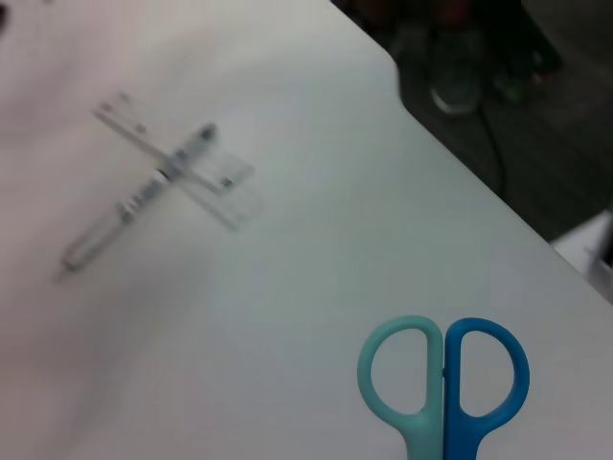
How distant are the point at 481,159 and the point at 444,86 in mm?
242

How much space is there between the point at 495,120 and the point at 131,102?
3.630 ft

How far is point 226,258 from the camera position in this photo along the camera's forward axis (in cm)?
35.6

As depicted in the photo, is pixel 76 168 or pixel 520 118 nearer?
pixel 76 168

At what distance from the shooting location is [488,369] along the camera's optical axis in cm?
29.3

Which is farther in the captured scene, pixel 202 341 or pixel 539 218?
pixel 539 218

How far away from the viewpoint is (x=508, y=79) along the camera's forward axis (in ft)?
4.75

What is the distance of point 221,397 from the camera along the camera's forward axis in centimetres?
30.4

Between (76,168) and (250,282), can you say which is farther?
(76,168)

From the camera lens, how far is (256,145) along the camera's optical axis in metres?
0.41

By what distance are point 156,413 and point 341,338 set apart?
103mm

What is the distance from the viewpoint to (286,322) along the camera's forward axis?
324 millimetres

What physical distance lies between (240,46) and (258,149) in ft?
0.40

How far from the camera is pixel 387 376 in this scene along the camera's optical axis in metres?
0.30

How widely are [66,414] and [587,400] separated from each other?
26.1 cm

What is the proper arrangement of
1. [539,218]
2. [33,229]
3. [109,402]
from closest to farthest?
[109,402] < [33,229] < [539,218]

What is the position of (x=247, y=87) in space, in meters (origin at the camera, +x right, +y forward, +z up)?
(-0.040, 0.450, 0.111)

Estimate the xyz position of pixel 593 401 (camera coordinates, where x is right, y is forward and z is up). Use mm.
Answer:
(138, 277, -79)

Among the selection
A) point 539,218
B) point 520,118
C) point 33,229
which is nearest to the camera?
point 33,229

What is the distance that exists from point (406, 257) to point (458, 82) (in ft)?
4.03

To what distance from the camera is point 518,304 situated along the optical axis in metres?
0.31

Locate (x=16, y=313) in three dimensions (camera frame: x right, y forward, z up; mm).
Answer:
(-170, 354, -49)

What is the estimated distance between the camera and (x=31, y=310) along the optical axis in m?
0.35
